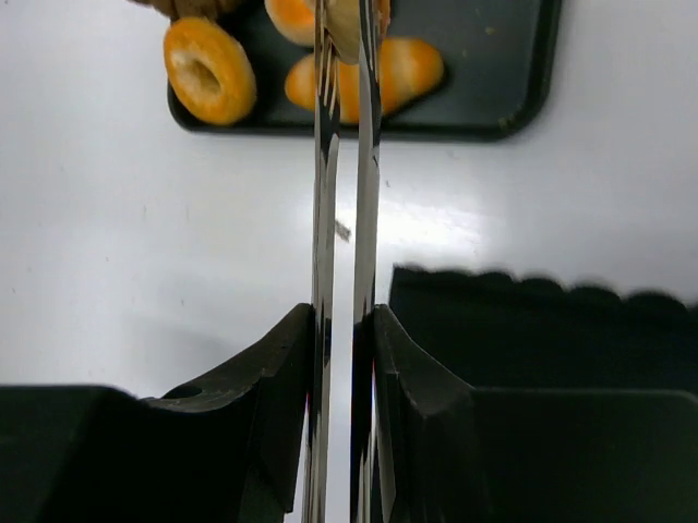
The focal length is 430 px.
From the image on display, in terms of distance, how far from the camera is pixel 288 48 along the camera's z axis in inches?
14.95

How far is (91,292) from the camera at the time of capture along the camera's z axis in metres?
0.52

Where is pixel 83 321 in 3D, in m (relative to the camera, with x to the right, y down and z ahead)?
(-0.345, 0.080, 0.530)

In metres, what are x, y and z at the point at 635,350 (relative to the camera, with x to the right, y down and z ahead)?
(0.182, 0.061, 0.279)

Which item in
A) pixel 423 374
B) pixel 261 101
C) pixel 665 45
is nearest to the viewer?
pixel 423 374

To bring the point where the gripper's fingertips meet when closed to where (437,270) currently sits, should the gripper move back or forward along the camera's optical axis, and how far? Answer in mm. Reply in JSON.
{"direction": "forward", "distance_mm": 190}

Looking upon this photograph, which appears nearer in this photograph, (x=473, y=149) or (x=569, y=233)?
(x=569, y=233)

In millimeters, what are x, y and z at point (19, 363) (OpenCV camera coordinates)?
(-480, 149, 598)

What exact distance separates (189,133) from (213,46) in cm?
11.1

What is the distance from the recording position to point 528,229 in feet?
1.02

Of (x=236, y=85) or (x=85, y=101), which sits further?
(x=85, y=101)

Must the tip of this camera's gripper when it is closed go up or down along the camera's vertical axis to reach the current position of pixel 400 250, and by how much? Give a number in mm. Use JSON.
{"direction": "up", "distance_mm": 26}

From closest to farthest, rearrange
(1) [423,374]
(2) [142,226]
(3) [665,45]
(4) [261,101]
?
(1) [423,374] → (3) [665,45] → (4) [261,101] → (2) [142,226]

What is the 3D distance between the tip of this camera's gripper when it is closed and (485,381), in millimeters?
212

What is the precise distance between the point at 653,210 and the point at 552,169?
0.227ft

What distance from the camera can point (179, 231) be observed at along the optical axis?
1.485 feet

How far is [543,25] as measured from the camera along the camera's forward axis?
290 mm

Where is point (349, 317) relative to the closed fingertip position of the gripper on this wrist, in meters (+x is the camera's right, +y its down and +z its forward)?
(-0.002, 0.033, 0.228)

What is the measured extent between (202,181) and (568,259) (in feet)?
1.13

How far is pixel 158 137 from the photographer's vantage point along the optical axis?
45.4 centimetres

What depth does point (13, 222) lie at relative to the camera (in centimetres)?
57.6

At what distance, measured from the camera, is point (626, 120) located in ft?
0.92

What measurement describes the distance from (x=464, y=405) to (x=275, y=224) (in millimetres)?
379

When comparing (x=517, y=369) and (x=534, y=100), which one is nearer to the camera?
(x=534, y=100)

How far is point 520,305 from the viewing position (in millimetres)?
309

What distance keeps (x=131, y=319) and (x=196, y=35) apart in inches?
12.60
